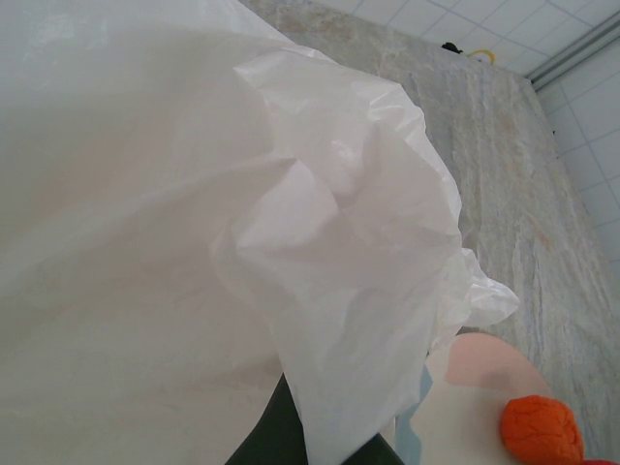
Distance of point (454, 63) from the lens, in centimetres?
56.0

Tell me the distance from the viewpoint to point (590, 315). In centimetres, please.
51.2

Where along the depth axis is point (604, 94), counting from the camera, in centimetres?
65.1

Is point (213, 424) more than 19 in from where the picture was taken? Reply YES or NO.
NO

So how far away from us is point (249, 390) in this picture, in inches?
9.7

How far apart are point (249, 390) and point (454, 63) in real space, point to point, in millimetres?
539

